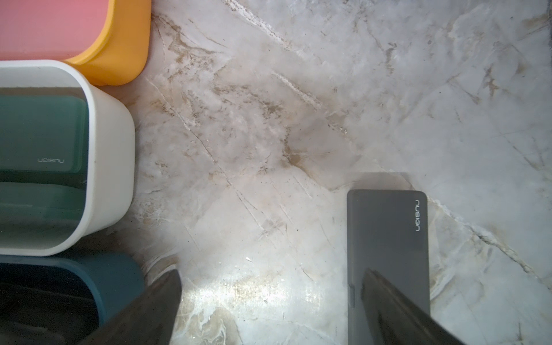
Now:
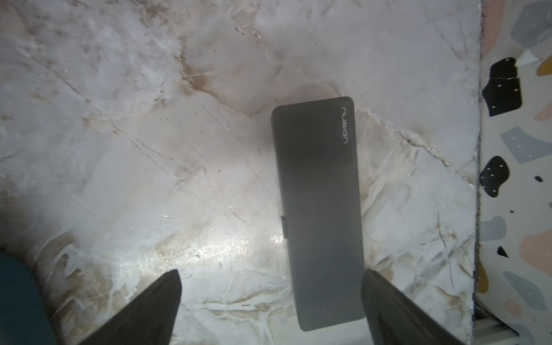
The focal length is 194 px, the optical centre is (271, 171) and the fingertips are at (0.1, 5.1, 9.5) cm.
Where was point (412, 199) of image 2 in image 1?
[486, 298]
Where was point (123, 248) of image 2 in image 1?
[210, 278]
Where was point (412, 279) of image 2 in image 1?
out of view
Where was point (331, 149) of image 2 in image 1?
[403, 234]
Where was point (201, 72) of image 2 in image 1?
[297, 152]
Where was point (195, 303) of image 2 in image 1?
out of view
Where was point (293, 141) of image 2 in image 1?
[368, 220]
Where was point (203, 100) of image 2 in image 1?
[295, 173]
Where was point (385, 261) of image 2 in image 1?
out of view
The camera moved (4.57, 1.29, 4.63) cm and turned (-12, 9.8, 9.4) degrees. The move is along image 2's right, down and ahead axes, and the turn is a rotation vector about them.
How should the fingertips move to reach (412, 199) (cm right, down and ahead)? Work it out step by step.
Match in image 1: (486, 298)
Lens distortion: small
With the camera's turn undone = (486, 298) rotated by (12, -9.8, -9.4) degrees = (421, 208)
Parallax in x = 421 - 412 = 9 px, too small to triangulate
Depth ≈ 20.5 cm
Right of the camera ≈ 15.0 cm
Down from the camera ≈ 2.8 cm
Offset = (right, down, depth) - fingertips = (15.0, 2.8, 20.5) - (0.1, 5.1, 9.5) = (14.9, -2.3, 11.0) cm
Between the fingers? no
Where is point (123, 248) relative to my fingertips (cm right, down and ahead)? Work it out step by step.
Match in image 1: (210, 278)
Lens distortion: small
With the camera's turn undone = (210, 278) rotated by (12, -9.8, -9.4) degrees = (194, 245)
Parallax in x = 194 - 123 = 71 px
Pixels from centre = 194 - 271 = -77 px
Depth = (focal length * move right - pixels from centre * move ahead) / parallax = (194 * 4.57 - (-77) * 4.63) / 71 = (886.58 - (-356.51)) / 71 = 1243.09 / 71 = 17.5 cm
Right of the camera ≈ -13.4 cm
Down from the camera ≈ 6.5 cm
Offset = (right, down, depth) - fingertips = (-13.4, 6.5, 17.5) - (0.1, 5.1, 9.5) = (-13.5, 1.4, 8.0) cm
Between the fingers? no
